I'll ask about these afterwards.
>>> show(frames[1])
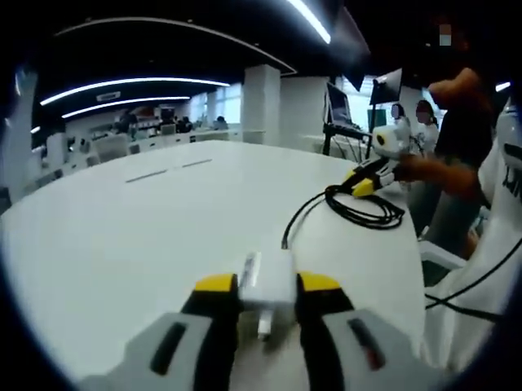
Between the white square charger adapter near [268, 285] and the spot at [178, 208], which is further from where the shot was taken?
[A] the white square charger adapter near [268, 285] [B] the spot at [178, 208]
B
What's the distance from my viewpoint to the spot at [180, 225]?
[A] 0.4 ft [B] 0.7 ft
B
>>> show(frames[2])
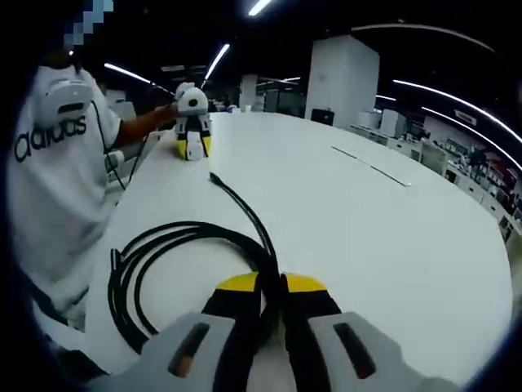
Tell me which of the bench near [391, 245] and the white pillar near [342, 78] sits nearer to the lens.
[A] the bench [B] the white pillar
A
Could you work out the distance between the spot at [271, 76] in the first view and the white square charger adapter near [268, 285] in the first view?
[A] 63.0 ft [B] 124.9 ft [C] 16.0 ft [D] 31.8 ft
C
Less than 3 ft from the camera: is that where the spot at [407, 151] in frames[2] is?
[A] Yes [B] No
B
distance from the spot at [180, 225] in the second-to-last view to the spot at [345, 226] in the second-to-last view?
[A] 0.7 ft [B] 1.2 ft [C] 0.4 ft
A
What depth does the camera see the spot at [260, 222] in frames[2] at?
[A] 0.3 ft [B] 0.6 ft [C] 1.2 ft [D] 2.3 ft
B
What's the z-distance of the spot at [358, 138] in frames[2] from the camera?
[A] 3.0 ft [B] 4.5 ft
A
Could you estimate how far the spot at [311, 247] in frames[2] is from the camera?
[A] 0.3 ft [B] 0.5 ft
B
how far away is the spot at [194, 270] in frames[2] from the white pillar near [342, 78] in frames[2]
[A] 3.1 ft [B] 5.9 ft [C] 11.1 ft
C
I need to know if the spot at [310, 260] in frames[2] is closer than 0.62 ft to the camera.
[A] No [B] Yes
B
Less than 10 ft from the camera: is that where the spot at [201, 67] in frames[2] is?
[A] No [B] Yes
A
